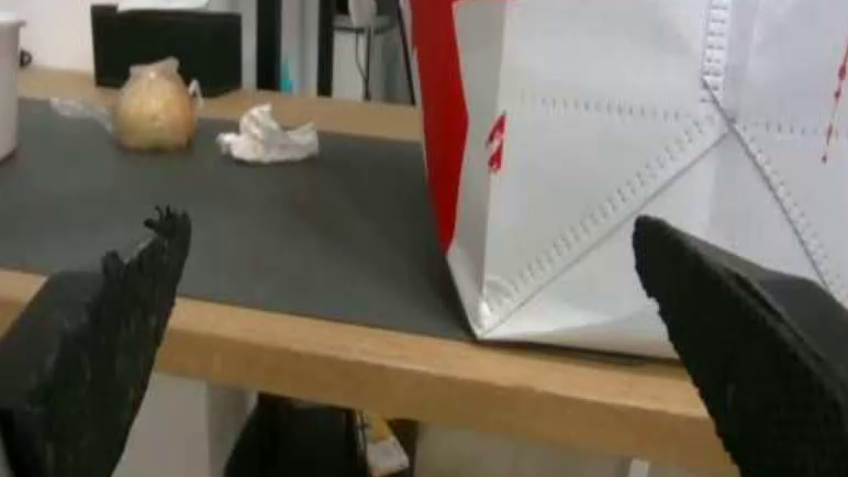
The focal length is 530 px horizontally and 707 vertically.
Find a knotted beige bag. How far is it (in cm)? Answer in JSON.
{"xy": [154, 107], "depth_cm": 53.2}
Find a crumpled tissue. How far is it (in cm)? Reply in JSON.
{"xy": [269, 136], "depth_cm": 53.0}
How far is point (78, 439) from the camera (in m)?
0.082
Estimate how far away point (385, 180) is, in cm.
50.9
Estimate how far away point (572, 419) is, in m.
0.243
